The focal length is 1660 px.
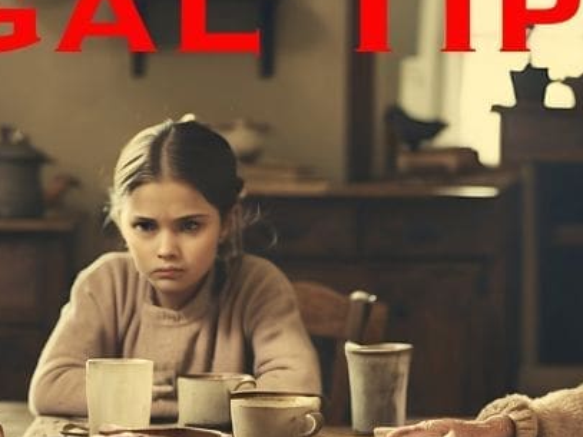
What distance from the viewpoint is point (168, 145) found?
3.08 metres

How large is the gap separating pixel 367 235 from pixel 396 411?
2520 millimetres

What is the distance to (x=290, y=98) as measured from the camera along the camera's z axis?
5536 millimetres

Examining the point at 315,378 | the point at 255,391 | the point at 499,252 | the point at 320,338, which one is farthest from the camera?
the point at 499,252

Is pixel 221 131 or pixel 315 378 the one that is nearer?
pixel 315 378

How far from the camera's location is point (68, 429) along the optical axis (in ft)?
8.28

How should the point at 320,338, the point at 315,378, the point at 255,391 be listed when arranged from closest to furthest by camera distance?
1. the point at 255,391
2. the point at 315,378
3. the point at 320,338

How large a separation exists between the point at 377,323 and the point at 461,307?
1.85 meters

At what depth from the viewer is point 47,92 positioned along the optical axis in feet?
18.0

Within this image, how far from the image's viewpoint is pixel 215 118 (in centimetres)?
549

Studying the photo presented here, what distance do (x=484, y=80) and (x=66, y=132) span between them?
1.40 metres

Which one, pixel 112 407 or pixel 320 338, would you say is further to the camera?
pixel 320 338

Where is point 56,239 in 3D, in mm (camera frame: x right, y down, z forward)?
(-704, 65, 4949)

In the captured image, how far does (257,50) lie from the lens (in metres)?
5.50

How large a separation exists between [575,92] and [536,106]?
4.9 inches

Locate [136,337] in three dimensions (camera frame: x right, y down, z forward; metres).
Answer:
(-0.29, 0.22, 3.12)

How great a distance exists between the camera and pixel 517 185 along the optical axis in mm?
5393

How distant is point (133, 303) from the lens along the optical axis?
3.15 metres

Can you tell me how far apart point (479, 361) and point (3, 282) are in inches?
57.4

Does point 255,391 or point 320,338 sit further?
point 320,338

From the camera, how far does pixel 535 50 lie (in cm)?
558

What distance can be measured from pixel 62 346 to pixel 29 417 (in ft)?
0.69

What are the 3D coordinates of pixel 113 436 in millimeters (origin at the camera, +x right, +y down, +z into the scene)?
(-212, 260, 1976)
